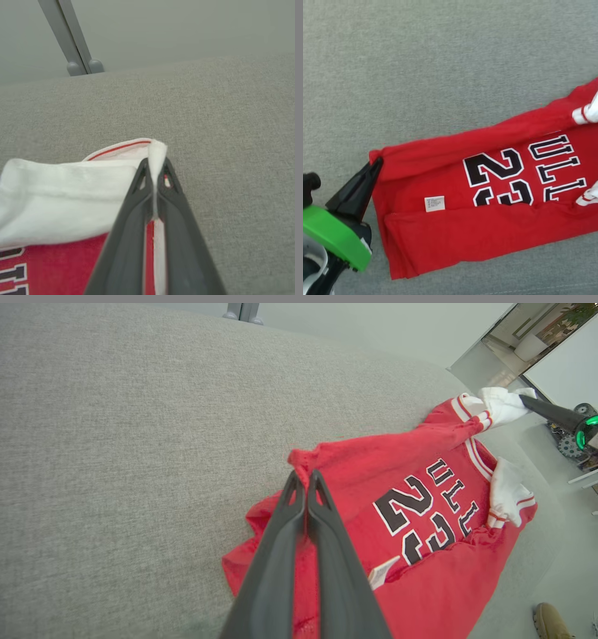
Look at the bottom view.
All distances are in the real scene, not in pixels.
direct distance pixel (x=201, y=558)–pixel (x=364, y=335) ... 842 mm.
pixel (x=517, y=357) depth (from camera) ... 3395 mm.
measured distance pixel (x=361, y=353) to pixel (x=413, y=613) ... 394 mm.
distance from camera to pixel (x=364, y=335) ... 762 mm.
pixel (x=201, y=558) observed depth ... 140 mm.
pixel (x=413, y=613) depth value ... 171 mm.
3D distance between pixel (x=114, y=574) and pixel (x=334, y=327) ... 783 mm.
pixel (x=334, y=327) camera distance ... 700 mm.
